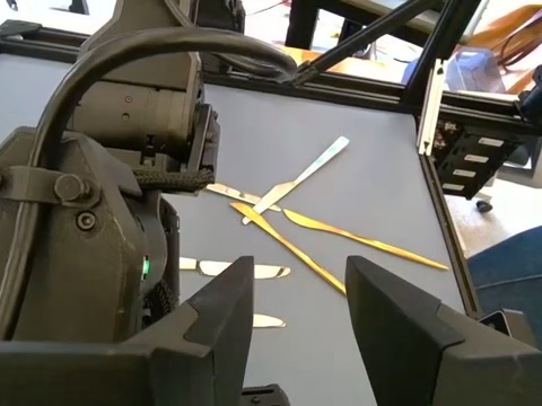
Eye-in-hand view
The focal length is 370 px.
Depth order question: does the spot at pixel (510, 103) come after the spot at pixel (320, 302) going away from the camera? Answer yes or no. yes
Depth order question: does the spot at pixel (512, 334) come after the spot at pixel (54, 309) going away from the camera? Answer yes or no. yes
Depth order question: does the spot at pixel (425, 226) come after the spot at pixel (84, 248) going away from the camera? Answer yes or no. yes
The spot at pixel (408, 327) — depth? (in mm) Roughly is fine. 69 mm
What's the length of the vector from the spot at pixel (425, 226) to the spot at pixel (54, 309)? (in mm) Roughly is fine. 485 mm
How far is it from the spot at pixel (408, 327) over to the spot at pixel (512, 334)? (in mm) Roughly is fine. 364 mm
